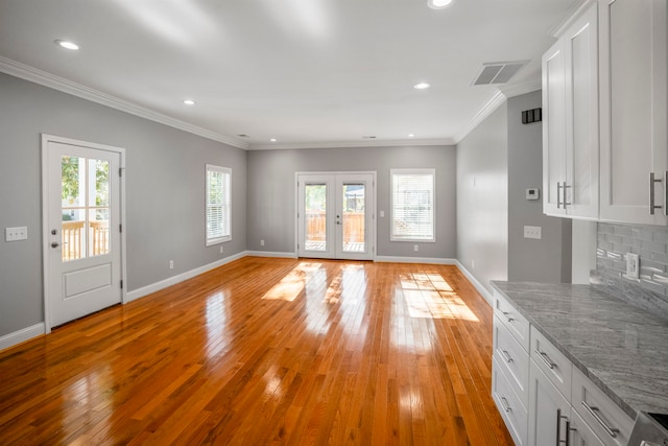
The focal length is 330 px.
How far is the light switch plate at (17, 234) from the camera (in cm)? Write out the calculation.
Opposite edges: (5, 235), (27, 233)
Real size ≈ 22.1 cm
Size in pixels = √((27 − 5)² + (235 − 233)²) = 22 px
Distance from the camera = focal length × real size / size in pixels = 330 × 22.1 / 22 = 331.5 cm
